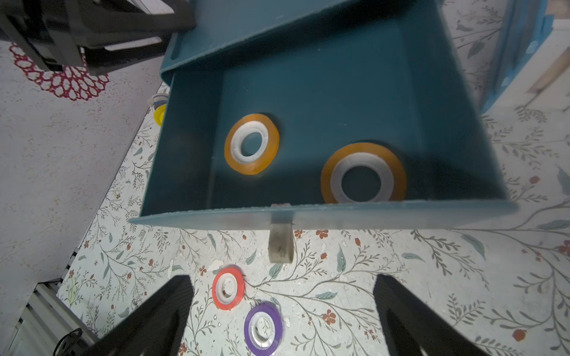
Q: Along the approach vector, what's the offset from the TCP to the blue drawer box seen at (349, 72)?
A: Still 12.8 centimeters.
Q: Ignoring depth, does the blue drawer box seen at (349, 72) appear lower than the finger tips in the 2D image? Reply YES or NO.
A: NO.
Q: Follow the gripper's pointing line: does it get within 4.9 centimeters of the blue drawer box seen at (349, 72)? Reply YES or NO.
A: NO
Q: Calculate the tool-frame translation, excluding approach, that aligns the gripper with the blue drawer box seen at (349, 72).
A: It's 5.6 centimeters to the right and 8.5 centimeters up in the gripper's frame.
